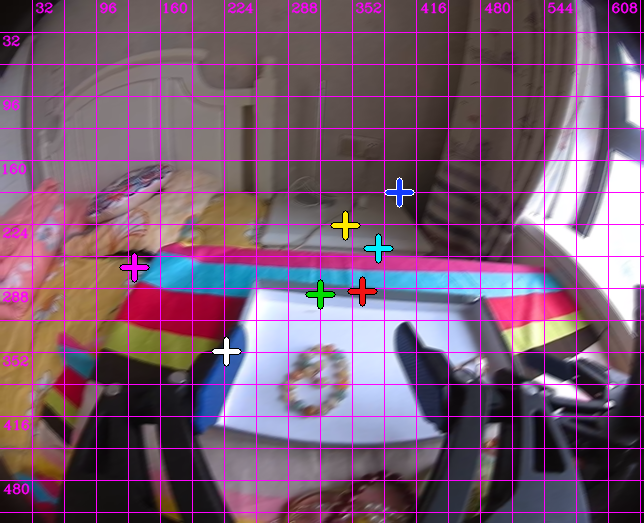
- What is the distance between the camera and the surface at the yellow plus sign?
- 77.7cm
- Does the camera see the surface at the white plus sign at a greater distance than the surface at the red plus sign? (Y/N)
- N
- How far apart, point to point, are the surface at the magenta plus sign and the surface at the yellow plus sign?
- 65.8cm
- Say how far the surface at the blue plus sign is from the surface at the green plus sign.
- 89.6cm
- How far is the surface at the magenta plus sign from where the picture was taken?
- 55.8cm
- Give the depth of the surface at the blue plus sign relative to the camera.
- 102.9cm
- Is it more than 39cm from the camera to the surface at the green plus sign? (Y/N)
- N
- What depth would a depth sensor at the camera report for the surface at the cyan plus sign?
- 70.7cm
